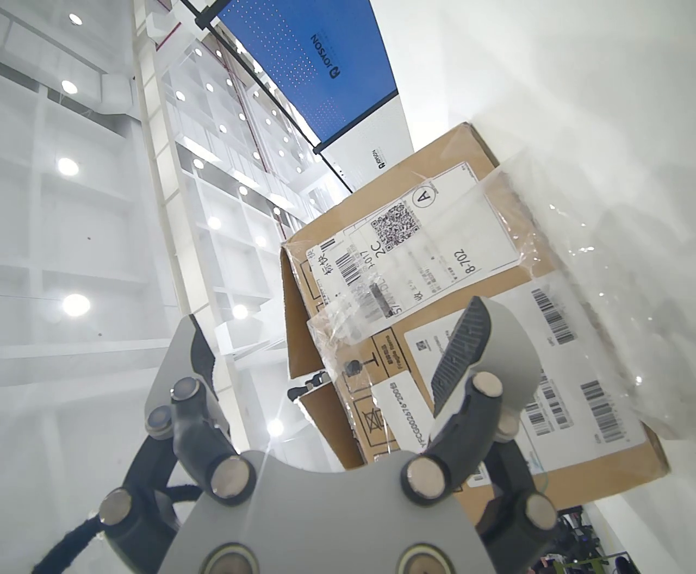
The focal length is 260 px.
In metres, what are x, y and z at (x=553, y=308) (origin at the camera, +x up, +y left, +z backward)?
(-0.015, -0.122, -0.146)

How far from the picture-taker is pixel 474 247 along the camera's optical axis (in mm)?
165

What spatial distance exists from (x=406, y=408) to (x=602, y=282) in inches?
5.33

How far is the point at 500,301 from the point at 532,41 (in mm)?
126

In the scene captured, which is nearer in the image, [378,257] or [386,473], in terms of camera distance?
[386,473]

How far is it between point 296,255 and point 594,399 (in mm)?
215

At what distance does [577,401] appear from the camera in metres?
0.14

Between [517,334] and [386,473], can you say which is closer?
[386,473]

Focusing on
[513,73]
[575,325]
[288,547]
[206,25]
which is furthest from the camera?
[206,25]

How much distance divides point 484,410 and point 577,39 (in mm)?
111

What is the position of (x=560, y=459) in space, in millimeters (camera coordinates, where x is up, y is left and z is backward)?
(-100, -124, -139)

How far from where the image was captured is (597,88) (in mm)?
70

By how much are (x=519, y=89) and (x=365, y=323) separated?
0.515 feet

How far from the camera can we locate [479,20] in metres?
0.10

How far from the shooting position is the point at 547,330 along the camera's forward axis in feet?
0.48

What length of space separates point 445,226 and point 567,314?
8.7cm

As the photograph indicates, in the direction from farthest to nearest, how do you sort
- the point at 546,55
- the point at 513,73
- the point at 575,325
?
1. the point at 575,325
2. the point at 513,73
3. the point at 546,55

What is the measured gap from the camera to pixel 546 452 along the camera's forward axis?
14.2cm

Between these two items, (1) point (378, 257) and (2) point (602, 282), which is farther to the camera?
(1) point (378, 257)

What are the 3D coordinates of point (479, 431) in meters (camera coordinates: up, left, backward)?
(-0.038, -0.036, -0.066)

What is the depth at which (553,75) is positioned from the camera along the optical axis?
84 millimetres

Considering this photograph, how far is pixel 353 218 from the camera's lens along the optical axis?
0.20 m

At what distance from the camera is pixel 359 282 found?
19.6 centimetres
